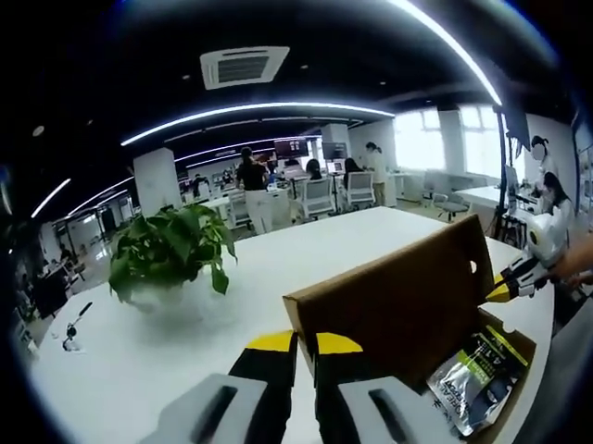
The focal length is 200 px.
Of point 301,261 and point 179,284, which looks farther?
point 301,261

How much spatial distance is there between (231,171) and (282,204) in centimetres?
353.5

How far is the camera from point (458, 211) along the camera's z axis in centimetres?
206.6

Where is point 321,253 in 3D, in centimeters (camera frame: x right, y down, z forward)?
(5.6, 4.6, 71.7)

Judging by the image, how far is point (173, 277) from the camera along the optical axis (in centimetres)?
32.4

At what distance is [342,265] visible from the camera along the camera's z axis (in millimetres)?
620

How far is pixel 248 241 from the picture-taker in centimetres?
93.6

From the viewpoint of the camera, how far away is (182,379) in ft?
0.835

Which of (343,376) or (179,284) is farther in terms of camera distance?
(179,284)

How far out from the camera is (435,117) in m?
3.140

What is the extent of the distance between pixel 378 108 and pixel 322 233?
477.4 cm

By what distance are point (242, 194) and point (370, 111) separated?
3797mm

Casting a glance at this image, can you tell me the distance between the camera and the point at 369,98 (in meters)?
3.457

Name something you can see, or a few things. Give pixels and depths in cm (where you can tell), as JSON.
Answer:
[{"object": "white table", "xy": [278, 259], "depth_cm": 71.9}, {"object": "potted plant", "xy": [171, 253], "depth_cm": 31.3}, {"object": "lid", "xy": [398, 310], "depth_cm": 14.9}, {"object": "packet", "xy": [473, 375]}]

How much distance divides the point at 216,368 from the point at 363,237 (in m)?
0.717

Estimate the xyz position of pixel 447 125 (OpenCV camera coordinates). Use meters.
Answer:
(3.220, -2.638, 2.936)

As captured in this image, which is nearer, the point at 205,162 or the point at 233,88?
the point at 233,88

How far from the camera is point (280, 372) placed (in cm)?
6.7
